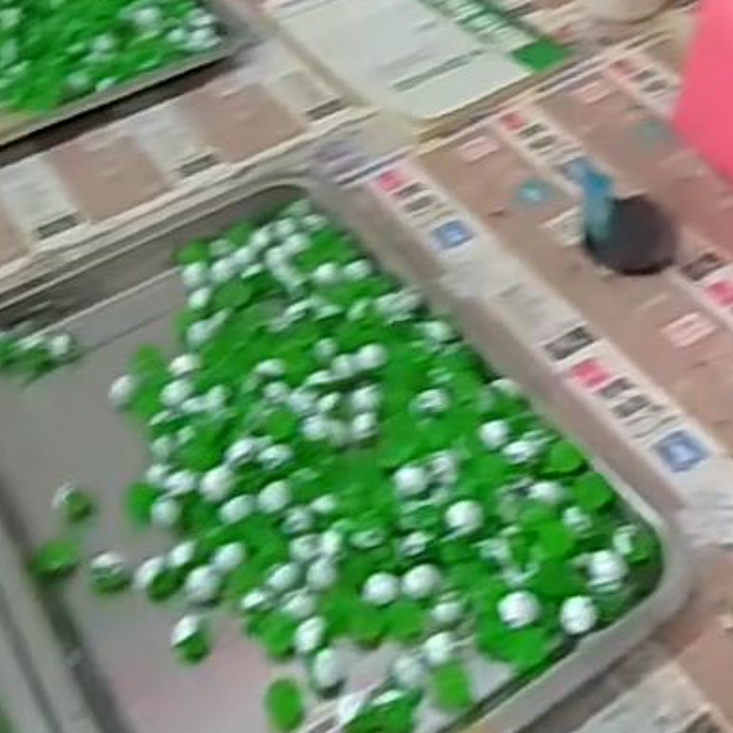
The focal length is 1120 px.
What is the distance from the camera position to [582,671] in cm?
47.1

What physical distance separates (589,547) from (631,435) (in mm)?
80

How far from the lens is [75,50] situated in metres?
0.79

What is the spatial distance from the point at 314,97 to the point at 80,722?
450mm

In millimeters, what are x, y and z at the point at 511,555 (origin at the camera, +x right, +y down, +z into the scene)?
(64, 81, 499)

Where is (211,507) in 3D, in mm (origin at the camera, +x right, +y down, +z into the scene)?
(-72, 65, 537)

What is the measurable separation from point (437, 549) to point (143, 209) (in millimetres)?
313

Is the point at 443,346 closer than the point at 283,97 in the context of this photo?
Yes

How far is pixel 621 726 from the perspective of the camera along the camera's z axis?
0.47 m

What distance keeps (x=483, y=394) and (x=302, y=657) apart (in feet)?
0.50

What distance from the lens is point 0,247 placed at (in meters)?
0.69

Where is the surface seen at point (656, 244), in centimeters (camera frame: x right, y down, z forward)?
(16.6, -7.0, 63.4)

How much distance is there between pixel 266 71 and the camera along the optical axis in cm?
78.6

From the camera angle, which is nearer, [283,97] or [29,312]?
[29,312]

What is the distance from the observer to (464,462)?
0.53 meters

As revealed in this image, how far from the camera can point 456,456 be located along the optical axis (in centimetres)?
53.1

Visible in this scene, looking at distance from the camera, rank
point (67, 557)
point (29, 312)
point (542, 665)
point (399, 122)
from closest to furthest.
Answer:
point (542, 665) < point (67, 557) < point (29, 312) < point (399, 122)

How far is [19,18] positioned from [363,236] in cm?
34.7

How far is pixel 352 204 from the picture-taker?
0.68 metres

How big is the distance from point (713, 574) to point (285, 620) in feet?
0.62

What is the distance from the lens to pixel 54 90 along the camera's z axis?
774mm

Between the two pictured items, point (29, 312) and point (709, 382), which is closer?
point (709, 382)

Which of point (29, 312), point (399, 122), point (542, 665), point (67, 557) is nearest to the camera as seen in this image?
point (542, 665)
